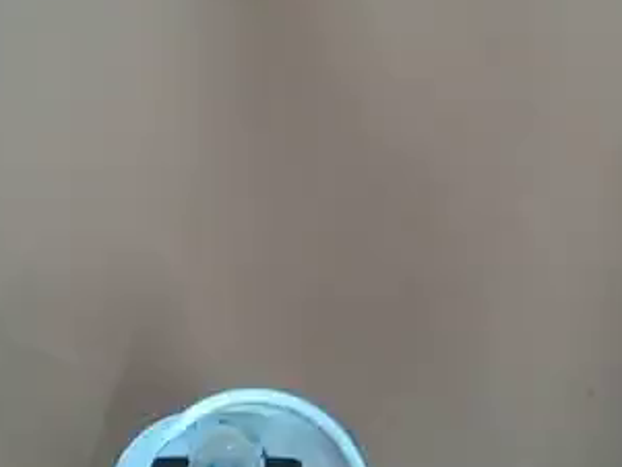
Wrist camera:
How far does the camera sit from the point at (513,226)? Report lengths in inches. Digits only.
18.4
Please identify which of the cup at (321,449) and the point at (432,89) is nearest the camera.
cup at (321,449)
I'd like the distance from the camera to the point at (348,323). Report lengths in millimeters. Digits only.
415
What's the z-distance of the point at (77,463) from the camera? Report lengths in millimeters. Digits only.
350
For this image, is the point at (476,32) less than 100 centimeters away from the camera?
Yes
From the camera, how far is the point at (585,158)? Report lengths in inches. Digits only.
19.7
